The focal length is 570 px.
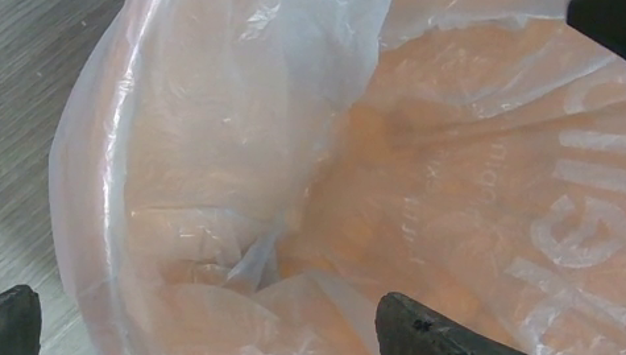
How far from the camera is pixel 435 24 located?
307 mm

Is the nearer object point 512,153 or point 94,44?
point 512,153

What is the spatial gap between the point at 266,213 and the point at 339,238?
0.168ft

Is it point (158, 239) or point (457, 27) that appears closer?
point (457, 27)

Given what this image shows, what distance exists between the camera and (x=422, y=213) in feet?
1.150

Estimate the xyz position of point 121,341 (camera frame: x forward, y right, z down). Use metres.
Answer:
(0.148, -0.053, 0.045)

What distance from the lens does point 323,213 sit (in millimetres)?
399

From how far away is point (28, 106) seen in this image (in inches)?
13.33

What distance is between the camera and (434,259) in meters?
0.331

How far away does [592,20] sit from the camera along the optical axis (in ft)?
0.713

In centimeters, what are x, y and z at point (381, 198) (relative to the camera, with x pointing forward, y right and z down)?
(37.6, 4.2, 1.4)

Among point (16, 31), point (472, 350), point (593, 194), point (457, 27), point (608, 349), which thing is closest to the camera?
point (472, 350)

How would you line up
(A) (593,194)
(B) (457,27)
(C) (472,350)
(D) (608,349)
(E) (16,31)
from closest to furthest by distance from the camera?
(C) (472,350), (D) (608,349), (A) (593,194), (B) (457,27), (E) (16,31)

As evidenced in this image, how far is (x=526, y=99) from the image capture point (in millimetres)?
306

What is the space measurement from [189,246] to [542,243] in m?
0.199

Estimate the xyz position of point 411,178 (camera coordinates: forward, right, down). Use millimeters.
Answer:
(364, 58, 2)

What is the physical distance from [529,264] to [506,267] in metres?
0.011

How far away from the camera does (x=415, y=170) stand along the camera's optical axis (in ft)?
1.194

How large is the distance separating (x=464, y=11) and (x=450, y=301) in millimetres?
144

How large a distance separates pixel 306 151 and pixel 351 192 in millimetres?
41

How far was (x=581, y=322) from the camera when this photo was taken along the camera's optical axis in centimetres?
26.6

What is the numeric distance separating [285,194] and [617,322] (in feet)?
0.673

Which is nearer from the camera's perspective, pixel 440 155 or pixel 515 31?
pixel 515 31
